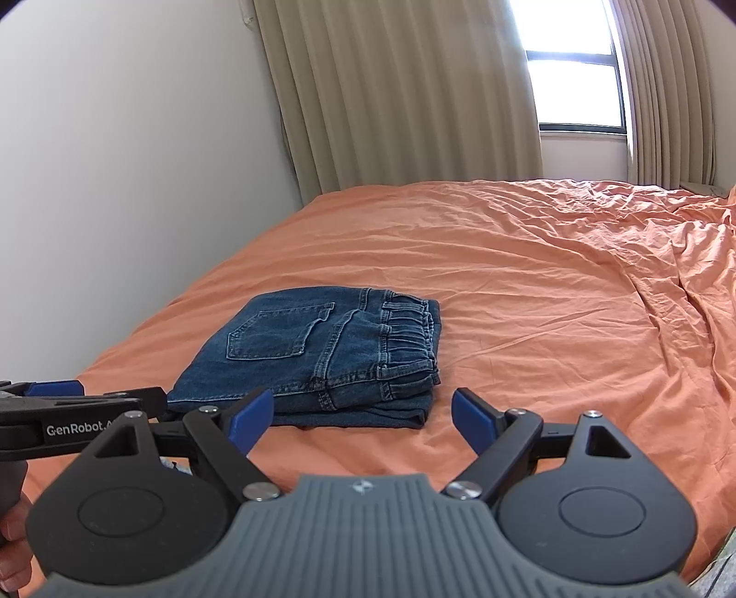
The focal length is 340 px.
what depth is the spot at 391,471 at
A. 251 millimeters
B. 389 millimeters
A
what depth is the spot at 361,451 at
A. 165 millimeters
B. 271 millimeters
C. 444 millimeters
B
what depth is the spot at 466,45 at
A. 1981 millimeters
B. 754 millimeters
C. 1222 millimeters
C
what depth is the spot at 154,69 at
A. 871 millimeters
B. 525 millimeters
A
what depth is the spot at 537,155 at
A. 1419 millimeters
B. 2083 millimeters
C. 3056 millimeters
A
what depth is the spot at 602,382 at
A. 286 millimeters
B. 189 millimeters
A
